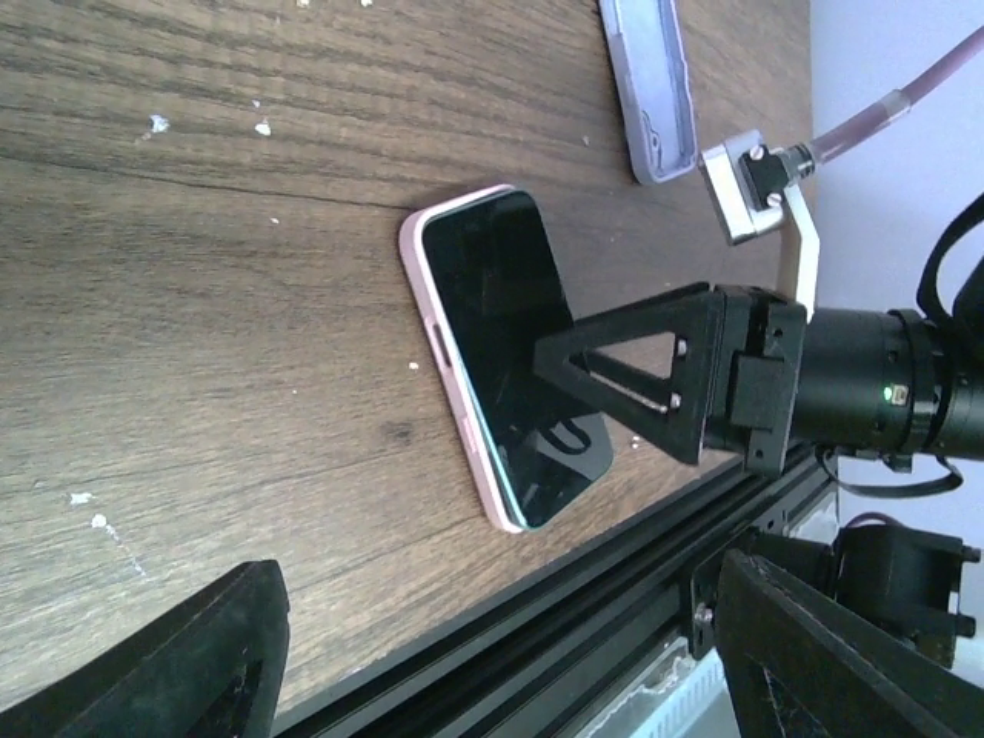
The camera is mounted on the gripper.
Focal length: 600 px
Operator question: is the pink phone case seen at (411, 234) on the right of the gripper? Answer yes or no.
no
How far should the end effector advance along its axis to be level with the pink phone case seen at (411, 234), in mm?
I'd say 164 mm.
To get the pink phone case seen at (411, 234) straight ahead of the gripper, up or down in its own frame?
It's up.
